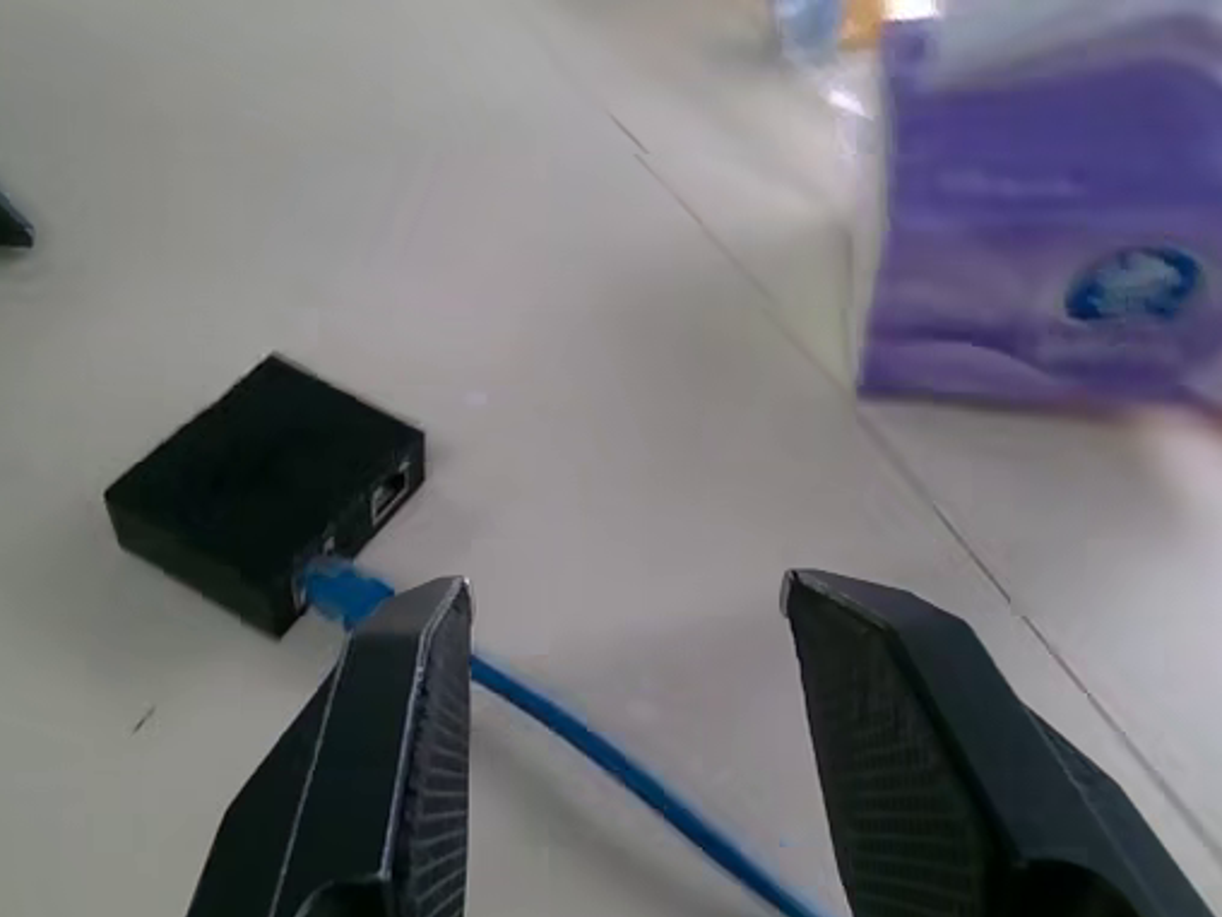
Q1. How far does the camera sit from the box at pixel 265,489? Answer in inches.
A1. 7.9 in

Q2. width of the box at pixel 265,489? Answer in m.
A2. 0.056 m

